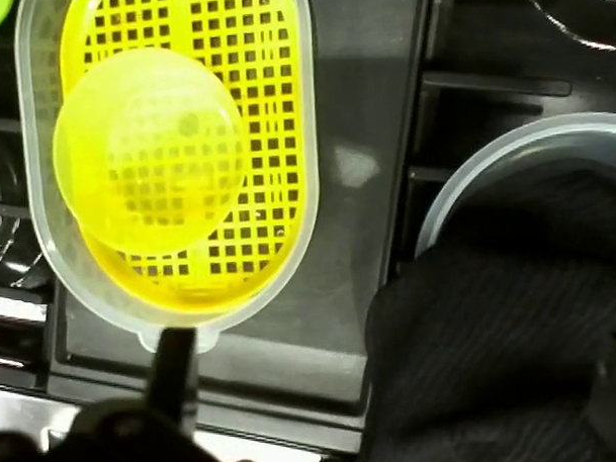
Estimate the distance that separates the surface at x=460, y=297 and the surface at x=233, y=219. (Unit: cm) 15.8
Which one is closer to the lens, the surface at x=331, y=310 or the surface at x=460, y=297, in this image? surface at x=460, y=297
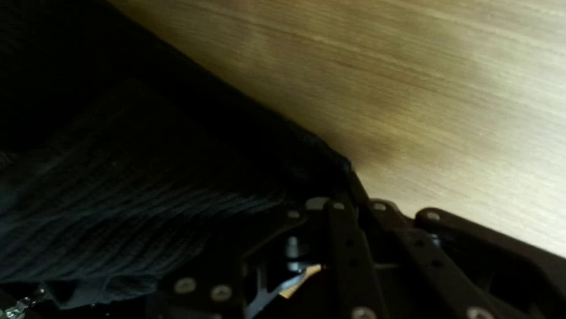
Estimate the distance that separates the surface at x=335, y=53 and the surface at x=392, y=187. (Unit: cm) 7.7
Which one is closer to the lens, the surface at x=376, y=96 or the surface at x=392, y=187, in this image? surface at x=376, y=96
